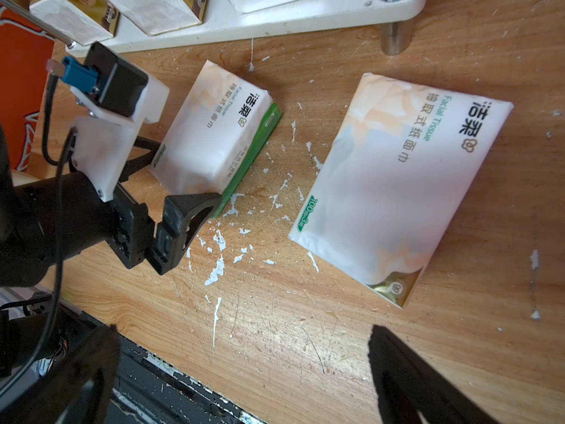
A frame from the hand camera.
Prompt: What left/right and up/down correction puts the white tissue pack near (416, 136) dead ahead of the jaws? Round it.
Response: 11 centimeters to the right, 5 centimeters up

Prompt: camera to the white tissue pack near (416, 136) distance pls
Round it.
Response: 17 centimeters

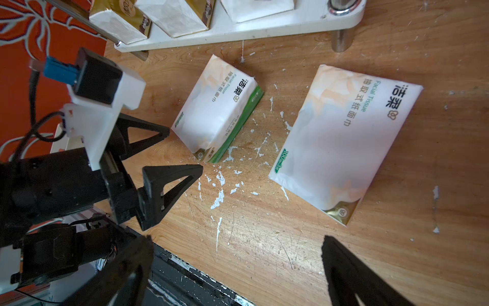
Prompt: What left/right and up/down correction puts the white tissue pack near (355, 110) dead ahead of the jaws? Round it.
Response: 11 centimeters to the right, 5 centimeters up

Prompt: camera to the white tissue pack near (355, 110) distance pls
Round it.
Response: 16 centimeters

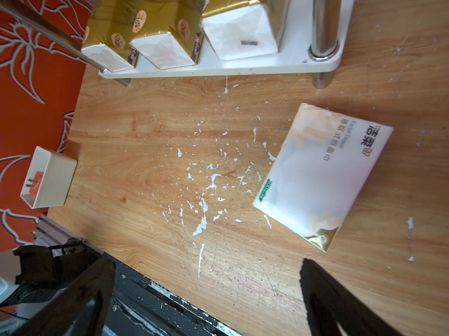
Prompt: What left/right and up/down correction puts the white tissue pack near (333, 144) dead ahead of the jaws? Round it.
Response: 13 centimeters to the right, 2 centimeters up

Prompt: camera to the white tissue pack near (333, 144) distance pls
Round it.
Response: 20 centimeters

